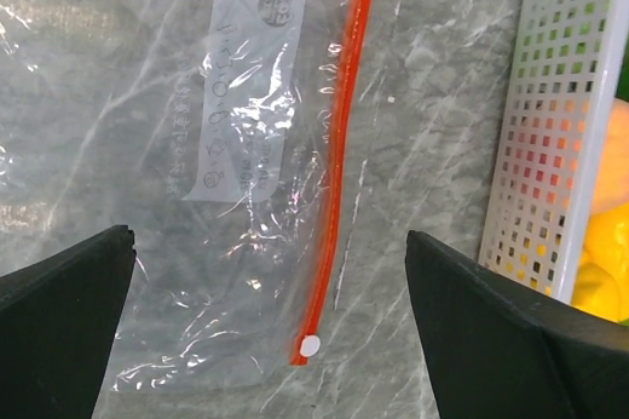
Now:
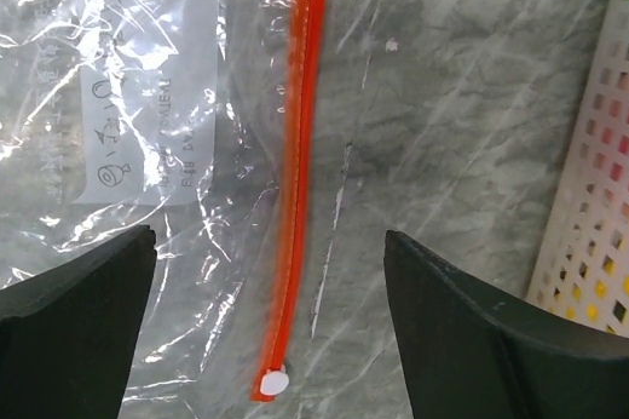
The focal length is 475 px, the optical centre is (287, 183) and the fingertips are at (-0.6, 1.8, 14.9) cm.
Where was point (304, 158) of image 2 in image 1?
[339, 170]
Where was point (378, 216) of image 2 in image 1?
[381, 214]
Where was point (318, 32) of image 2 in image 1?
[352, 88]
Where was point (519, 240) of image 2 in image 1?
[468, 233]
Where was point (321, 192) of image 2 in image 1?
[346, 195]
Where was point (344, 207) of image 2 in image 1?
[360, 207]
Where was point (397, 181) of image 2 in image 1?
[393, 189]
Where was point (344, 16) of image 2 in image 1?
[364, 80]
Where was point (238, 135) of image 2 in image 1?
[297, 153]
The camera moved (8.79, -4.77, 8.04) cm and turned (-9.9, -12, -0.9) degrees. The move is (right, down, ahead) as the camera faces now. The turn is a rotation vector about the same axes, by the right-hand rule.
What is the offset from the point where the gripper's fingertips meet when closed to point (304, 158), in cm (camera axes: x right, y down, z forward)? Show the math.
In image 1: (339, 170)
Lens distortion: small
With the camera's turn undone = (339, 170) rotated by (9.9, 12, 0.9) degrees = (447, 85)
Disparity in x = 447 - 304 = 143 px
Pixels from centre = 447 - 287 = 160 px
Depth = (focal length * move right - pixels from centre * move ahead) / disparity = (475 * 8.79 - 160 * 8.04) / 143 = (4175.25 - 1286.4) / 143 = 2888.85 / 143 = 20.2 cm
Right of the camera = (x - centre x) * depth / focal length = (304 - 287) * 20.2 / 475 = 0.7 cm
Down from the camera = (y - centre y) * depth / focal length = (158 - 183) * 20.2 / 475 = -1.1 cm
From the fingertips = (right, down, depth) - fingertips = (0.7, -1.1, 20.2) - (-0.6, 1.8, 14.9) = (1.3, -2.9, 5.3) cm
Between the fingers? no
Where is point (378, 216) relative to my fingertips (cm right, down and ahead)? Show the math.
In image 1: (381, 214)
Lens distortion: small
With the camera's turn undone = (381, 214) rotated by (9.9, 12, 0.9) degrees = (491, 133)
Disparity in x = 491 - 378 = 113 px
Pixels from centre = 491 - 287 = 204 px
Depth = (focal length * move right - pixels from centre * move ahead) / disparity = (475 * 8.79 - 204 * 8.04) / 113 = (4175.25 - 1640.16) / 113 = 2535.09 / 113 = 22.4 cm
Right of the camera = (x - centre x) * depth / focal length = (378 - 287) * 22.4 / 475 = 4.3 cm
Down from the camera = (y - centre y) * depth / focal length = (216 - 183) * 22.4 / 475 = 1.6 cm
From the fingertips = (right, down, depth) - fingertips = (4.3, 1.6, 22.4) - (-0.6, 1.8, 14.9) = (4.9, -0.2, 7.5) cm
Between the fingers? no
